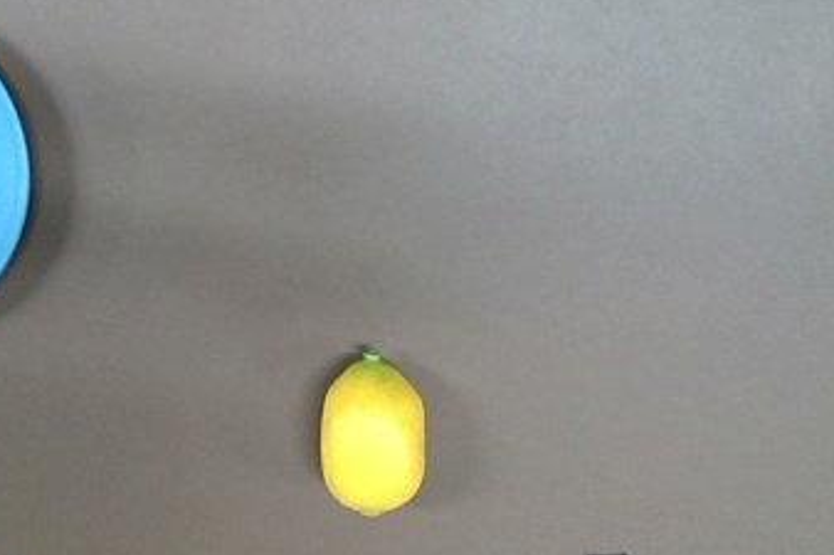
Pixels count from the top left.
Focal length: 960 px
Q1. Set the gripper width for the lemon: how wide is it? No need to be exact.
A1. 5 cm.

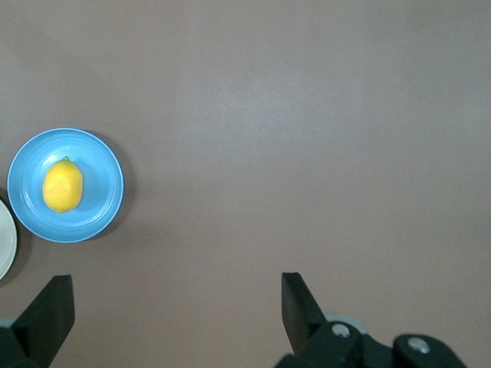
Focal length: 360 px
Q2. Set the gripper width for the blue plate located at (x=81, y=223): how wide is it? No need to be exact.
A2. 20 cm.

